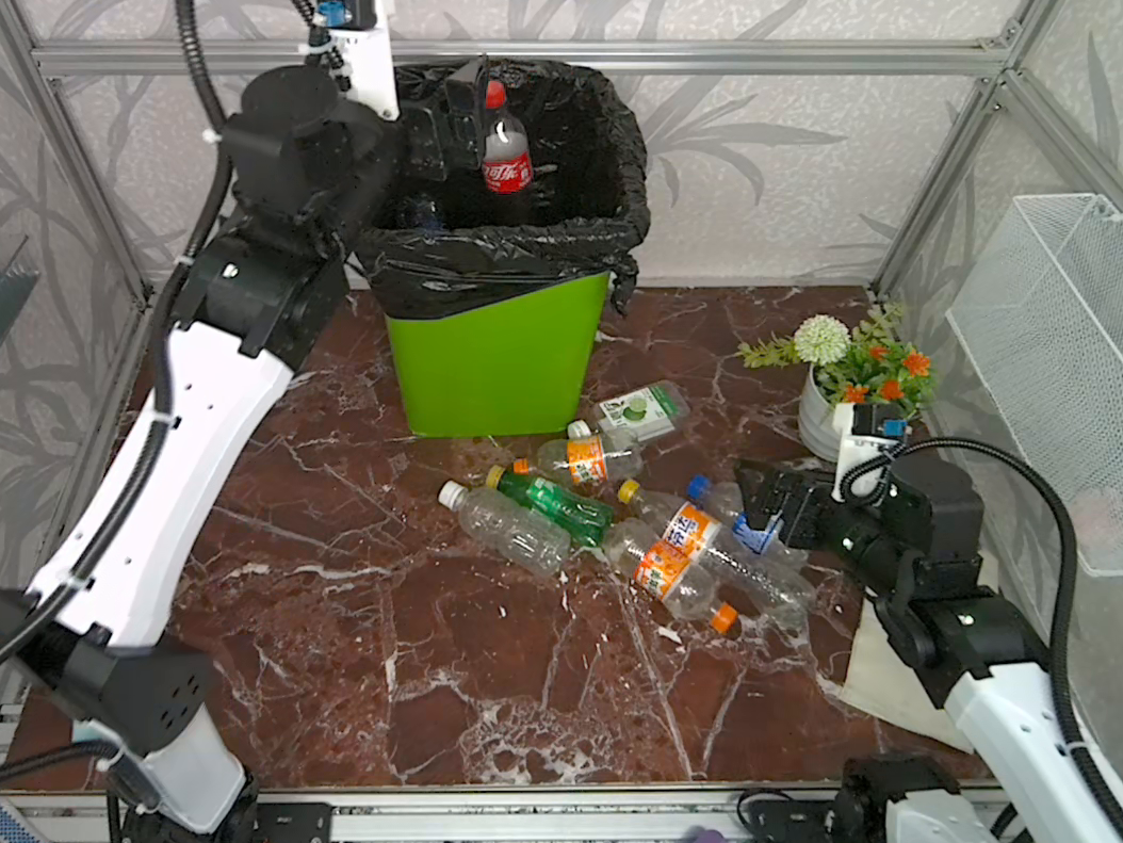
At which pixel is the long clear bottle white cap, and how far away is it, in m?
(494, 518), 0.921 m
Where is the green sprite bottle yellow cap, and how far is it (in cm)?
(585, 518), 91.6 cm
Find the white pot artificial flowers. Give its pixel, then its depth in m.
(868, 363), 0.958 m
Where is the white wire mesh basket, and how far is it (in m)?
(1118, 440), 0.807 m
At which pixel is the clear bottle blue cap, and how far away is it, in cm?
(726, 542), 91.5 cm
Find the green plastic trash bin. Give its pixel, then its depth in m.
(515, 361), 0.945 m
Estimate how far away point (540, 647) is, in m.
0.881
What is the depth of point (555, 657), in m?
0.874
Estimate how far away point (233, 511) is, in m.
0.990
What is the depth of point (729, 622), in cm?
86.1
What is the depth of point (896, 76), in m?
1.024
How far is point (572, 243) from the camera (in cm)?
75.4
